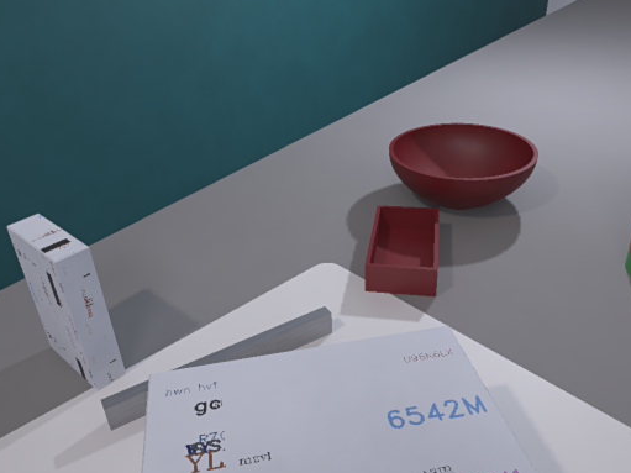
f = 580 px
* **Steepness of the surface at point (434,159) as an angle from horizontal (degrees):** 45
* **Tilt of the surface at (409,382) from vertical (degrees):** 90
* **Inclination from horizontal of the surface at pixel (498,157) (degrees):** 52
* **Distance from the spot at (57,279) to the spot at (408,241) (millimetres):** 267
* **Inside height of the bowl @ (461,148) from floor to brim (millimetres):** 42
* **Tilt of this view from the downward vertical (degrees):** 59
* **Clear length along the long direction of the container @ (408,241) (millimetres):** 83
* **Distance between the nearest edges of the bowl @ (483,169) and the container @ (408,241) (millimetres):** 12
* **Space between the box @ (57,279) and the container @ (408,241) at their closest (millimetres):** 170
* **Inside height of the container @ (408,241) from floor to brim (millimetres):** 20
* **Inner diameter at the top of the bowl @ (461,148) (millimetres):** 120
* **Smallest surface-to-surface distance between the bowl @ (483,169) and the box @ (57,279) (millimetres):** 265
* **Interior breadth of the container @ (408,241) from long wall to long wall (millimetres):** 44
